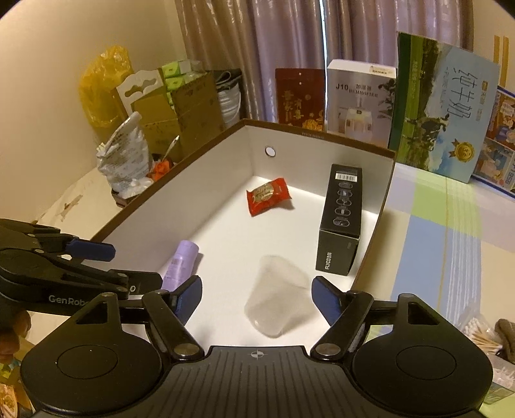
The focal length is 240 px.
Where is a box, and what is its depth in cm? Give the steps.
Position in the image: (340, 225)
Endpoints: (321, 217), (361, 223)
Size in the image = sqrt((361 - 321)^2 + (223 - 217)^2) = 40 px
Real size: about 4.3 cm
Depth = focal length * real size / size in the image = 240 * 4.3 / 40 = 25.8 cm
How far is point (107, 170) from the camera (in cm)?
87.2
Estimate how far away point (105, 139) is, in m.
1.21
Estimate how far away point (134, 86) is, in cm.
104.8
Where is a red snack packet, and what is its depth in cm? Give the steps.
Position in the image: (272, 192)
Endpoints: (248, 204), (287, 188)
Size in the image = sqrt((287 - 248)^2 + (204 - 188)^2) = 42 px
Real size: about 6.6 cm
Depth = focal length * real size / size in the image = 240 * 6.6 / 42 = 37.7 cm
